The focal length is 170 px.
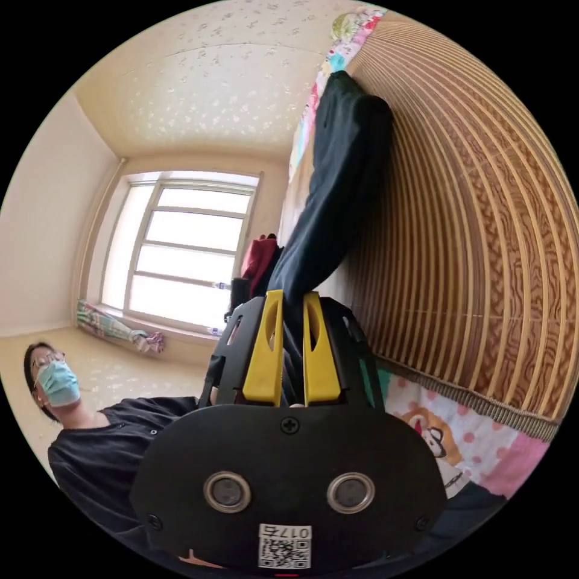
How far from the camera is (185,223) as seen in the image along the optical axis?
176.9cm

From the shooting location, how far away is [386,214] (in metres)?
0.145

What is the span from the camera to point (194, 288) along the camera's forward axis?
1770 mm

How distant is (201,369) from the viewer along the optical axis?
1.559 m

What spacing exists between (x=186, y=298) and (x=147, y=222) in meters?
1.207

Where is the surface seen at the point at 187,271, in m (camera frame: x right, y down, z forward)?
(-1.171, -0.286, 1.765)

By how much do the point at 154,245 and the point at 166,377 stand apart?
1.564 m

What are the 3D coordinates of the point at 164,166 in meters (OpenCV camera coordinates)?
(-1.608, -1.696, 1.462)

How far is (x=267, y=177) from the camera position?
5.436ft

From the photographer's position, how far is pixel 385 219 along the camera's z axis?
0.484 ft

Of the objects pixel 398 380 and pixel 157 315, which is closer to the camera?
pixel 398 380

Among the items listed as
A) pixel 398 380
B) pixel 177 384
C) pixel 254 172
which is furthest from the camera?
pixel 254 172

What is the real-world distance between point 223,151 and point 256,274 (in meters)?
1.924

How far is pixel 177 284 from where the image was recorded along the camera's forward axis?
174.3cm

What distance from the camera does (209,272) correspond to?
5.914 feet

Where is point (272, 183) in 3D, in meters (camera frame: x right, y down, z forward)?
(-0.171, -1.273, 1.667)

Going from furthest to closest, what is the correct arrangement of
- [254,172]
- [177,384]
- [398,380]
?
[254,172] > [177,384] > [398,380]

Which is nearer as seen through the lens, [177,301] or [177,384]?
[177,384]

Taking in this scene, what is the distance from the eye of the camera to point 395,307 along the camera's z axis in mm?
126

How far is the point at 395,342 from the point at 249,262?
72.8 cm

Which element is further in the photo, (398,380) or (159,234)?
(159,234)

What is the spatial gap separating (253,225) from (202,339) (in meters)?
1.317

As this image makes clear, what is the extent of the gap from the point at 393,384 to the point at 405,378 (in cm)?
1.4
